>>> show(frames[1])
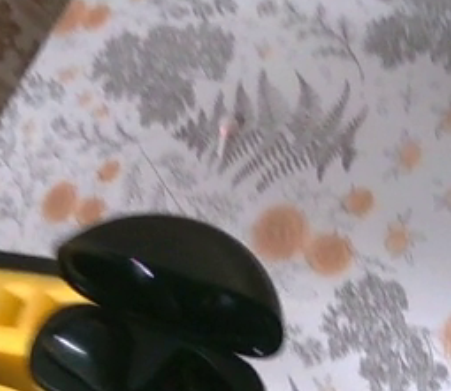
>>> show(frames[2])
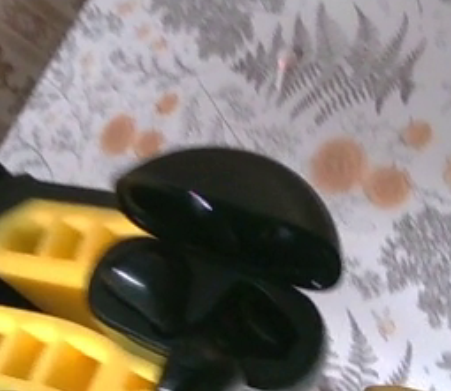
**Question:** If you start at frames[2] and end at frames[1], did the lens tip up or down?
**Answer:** up

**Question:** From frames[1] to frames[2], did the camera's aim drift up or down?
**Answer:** down

